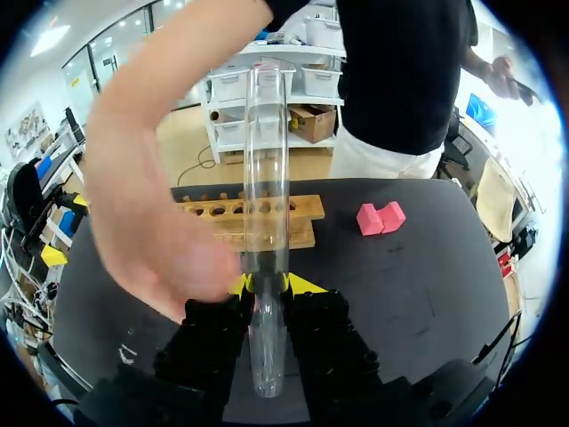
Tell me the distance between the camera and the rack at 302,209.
9.1 inches
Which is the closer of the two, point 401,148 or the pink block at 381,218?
the pink block at 381,218
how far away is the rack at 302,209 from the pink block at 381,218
6.9 inches
